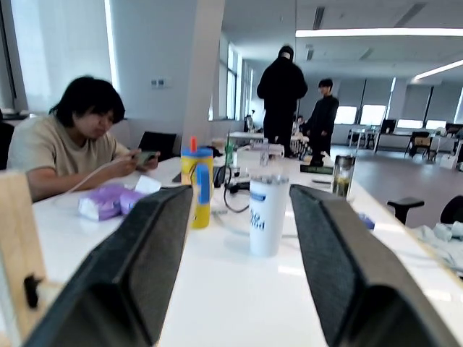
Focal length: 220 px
please estimate depth for the purple packet at 100,205
Give it in cm. Reply in plain English. Answer: Roughly 62 centimetres from the viewpoint.
narrower than 8 centimetres, the purple packet at 100,205? Reply YES or NO. Answer: NO
